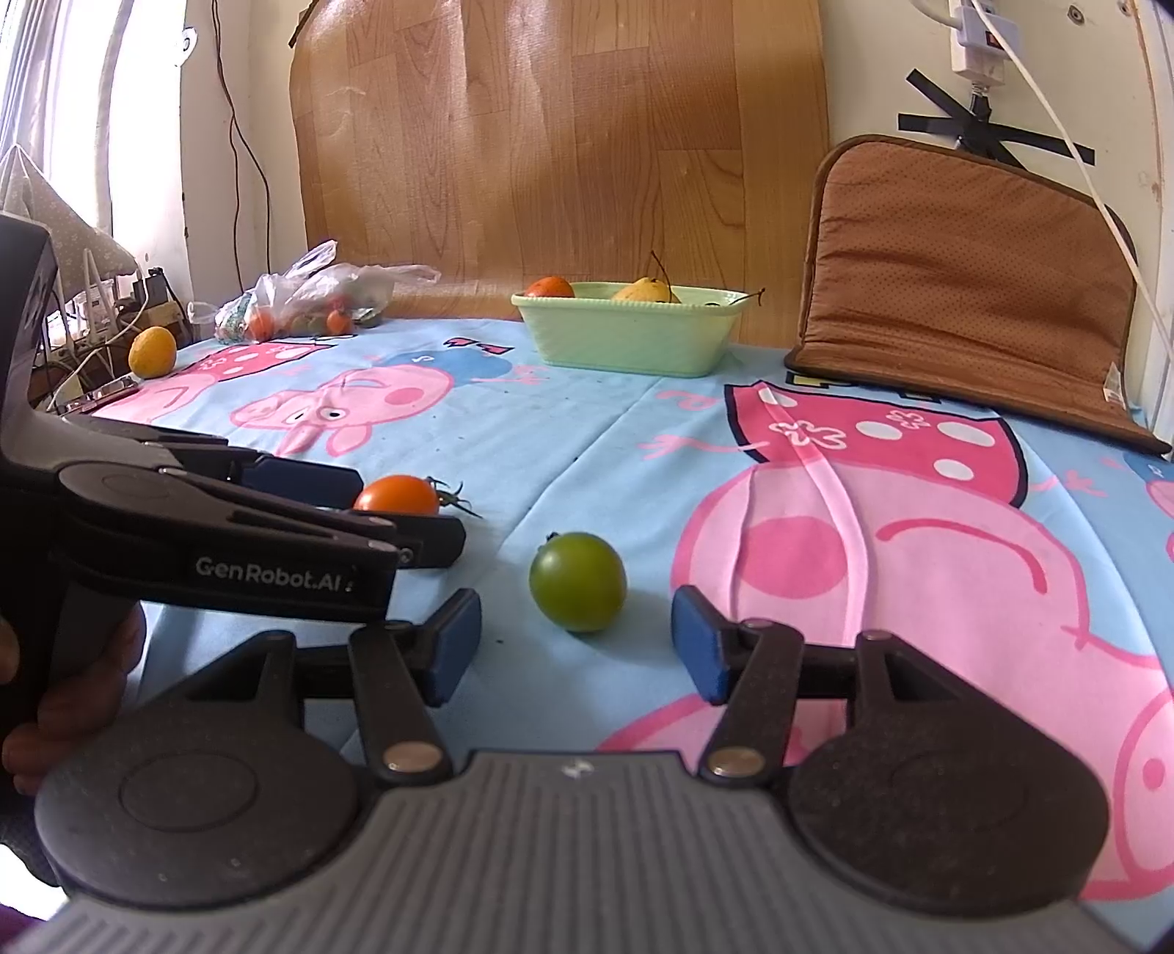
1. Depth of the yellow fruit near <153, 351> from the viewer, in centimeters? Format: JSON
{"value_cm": 47.0}
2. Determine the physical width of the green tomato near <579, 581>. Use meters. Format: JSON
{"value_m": 0.030}
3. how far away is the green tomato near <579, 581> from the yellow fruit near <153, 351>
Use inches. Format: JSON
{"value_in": 23.6}
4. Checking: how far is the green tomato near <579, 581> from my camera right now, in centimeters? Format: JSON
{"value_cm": 15.0}
